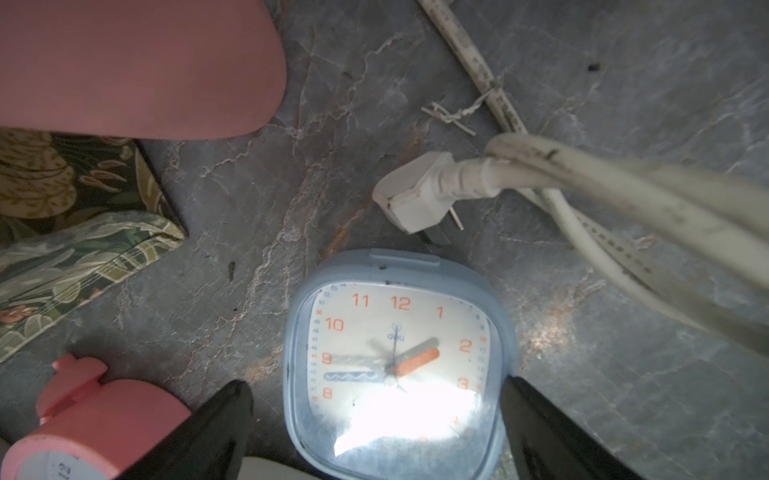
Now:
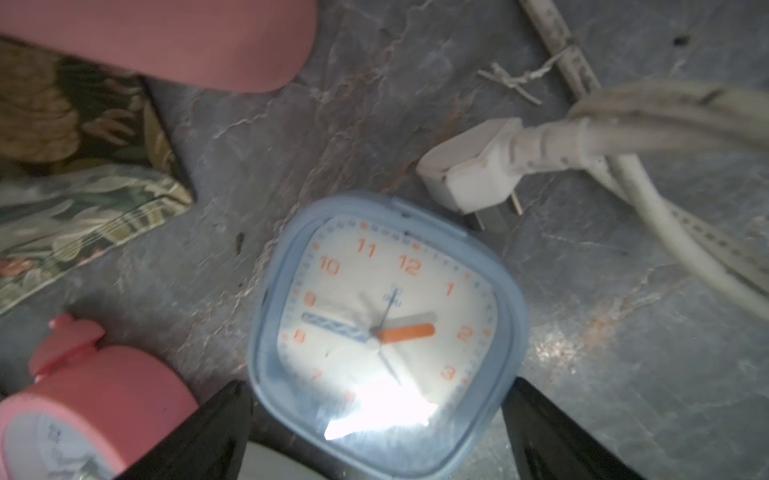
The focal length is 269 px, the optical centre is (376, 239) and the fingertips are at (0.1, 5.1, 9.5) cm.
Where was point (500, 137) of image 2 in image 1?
[432, 170]
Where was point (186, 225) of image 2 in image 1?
[181, 258]
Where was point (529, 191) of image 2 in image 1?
[485, 202]
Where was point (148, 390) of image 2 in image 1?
[154, 418]
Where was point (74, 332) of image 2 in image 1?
[77, 371]
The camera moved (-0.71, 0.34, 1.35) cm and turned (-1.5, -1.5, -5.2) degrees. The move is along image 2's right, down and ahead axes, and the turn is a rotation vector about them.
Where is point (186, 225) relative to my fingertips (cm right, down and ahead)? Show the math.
In image 1: (181, 258)
Lens distortion: small
Without the rotation = (181, 258) rotated by (1.5, 1.5, 5.2) degrees = (191, 234)
Parallax in y = 234 - 225 = 9 px, too small to triangulate
Depth by eye ≈ 14.3 cm
Right of the camera = (x - centre x) · depth / focal length = (186 - 376) · 14.3 / 269 = -10.1 cm
Down from the camera = (y - centre y) · depth / focal length = (225 - 239) · 14.3 / 269 = -0.7 cm
From the fingertips = (right, down, depth) - fingertips = (-10.1, -0.7, 14.3) - (0.1, 5.1, 9.5) = (-10.2, -5.8, 4.8) cm
Between the fingers? no
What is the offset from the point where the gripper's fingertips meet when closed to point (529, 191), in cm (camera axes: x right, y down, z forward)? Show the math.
In image 1: (485, 202)
Lens distortion: small
Without the rotation = (485, 202) rotated by (1.5, 1.5, 5.2) degrees = (497, 205)
Parallax in x = 497 - 529 = -32 px
Pixels from centre = 497 - 376 = 121 px
Depth = (focal length · move right - pixels from centre · move ahead) / parallax = (269 · (-0.71) - 121 · 1.35) / (-32) = (-190.99 - 163.35) / (-32) = -354.34 / (-32) = 11.1 cm
Right of the camera ≈ 6.3 cm
Down from the camera ≈ -1.8 cm
From the fingertips = (right, down, depth) - fingertips = (6.3, -1.8, 11.1) - (0.1, 5.1, 9.5) = (6.2, -6.9, 1.6) cm
Between the fingers? no
